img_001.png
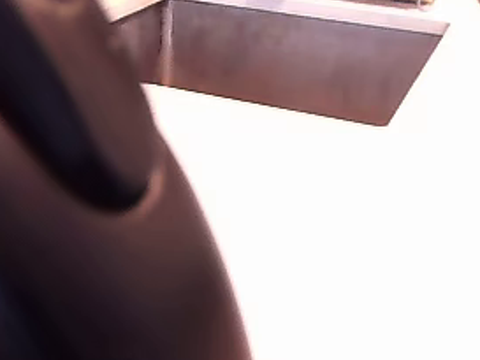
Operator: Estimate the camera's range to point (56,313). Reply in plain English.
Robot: Estimated at 6.1cm.
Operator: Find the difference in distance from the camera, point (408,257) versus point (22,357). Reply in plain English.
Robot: It's 43.7cm farther away.
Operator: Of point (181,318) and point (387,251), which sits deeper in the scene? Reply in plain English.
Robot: Point (387,251) lies farther out.
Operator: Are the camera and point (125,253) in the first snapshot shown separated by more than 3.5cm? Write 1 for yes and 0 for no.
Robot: 1
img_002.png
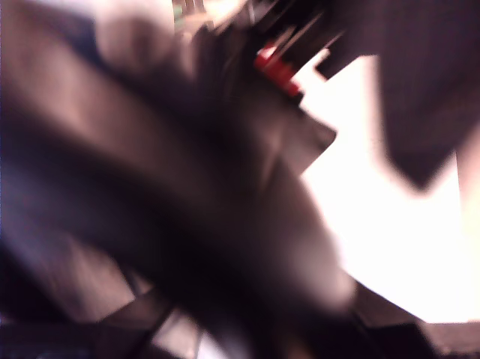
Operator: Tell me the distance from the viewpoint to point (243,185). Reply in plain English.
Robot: I'd estimate 9.2cm.
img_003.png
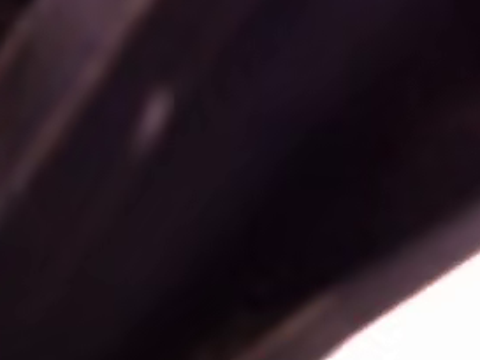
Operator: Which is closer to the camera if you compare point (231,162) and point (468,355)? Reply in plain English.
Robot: Point (231,162) is in front.
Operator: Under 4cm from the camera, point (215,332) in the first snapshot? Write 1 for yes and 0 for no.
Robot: 0
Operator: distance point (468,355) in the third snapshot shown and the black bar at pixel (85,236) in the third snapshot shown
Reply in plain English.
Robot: Estimated: 28.4cm.
